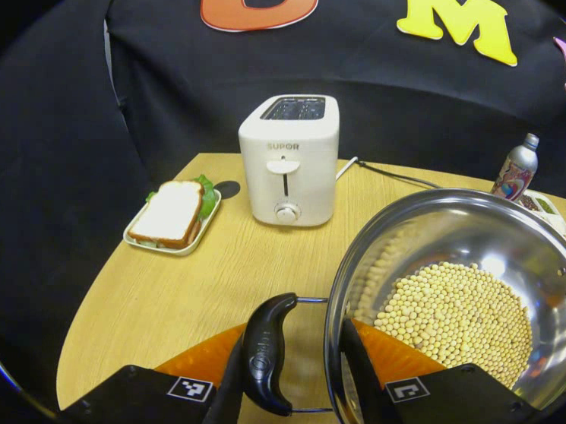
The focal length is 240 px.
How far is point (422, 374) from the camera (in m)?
0.075
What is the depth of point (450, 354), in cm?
15.7
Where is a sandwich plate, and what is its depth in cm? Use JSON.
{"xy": [185, 251], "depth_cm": 29.7}
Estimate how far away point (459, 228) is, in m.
0.209
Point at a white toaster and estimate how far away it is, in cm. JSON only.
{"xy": [290, 129], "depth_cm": 25.6}
